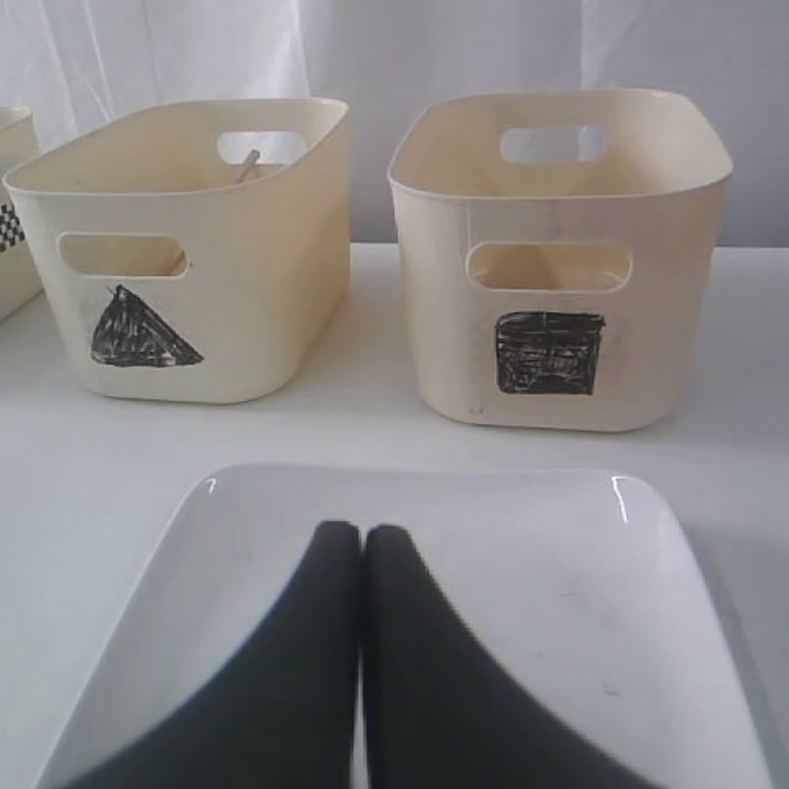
The square bin at (x=554, y=275) is at a depth of 45.6 centimetres.
The white plate at (x=569, y=567) is at a depth of 36.1 centimetres.
The true width of the square bin at (x=554, y=275) is 14.9 centimetres.
The white plate at (x=569, y=567) and the square bin at (x=554, y=275) are 17.0 centimetres apart.
